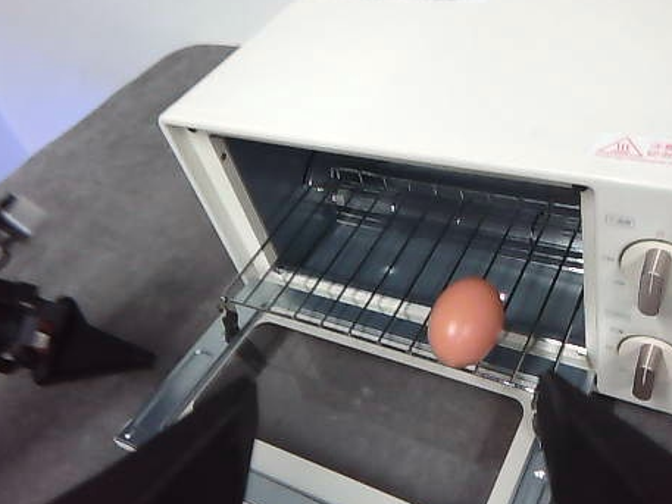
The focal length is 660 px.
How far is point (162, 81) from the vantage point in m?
0.987

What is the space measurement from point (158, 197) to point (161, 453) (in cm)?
70.3

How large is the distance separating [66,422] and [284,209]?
24.2 centimetres

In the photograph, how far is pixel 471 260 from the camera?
55.0 cm

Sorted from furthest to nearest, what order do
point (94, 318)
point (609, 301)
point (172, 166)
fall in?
point (172, 166) → point (94, 318) → point (609, 301)

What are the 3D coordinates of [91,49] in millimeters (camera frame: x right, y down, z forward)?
(-383, -321, 1084)

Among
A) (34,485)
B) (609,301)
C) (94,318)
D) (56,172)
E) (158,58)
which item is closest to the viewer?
(609,301)

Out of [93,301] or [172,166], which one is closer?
[93,301]

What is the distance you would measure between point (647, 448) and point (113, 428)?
0.513 metres

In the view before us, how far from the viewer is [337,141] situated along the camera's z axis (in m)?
0.385

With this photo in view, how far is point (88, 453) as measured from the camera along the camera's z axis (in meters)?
0.528

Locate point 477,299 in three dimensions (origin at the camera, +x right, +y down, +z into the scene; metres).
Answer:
(0.087, 0.029, 0.402)

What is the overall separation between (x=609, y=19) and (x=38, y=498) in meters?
0.517

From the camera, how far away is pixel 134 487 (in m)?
0.086

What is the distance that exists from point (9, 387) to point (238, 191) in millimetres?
290

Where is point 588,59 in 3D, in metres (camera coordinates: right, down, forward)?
(0.148, -0.113, 0.376)

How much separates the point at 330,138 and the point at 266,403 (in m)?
0.230

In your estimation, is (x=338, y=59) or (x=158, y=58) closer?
(x=338, y=59)

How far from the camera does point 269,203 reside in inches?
20.69

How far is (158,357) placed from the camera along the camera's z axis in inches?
23.07

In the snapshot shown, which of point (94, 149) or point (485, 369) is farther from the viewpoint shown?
point (94, 149)

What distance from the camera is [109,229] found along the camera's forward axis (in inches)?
29.35

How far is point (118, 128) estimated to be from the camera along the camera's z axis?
91.4 cm
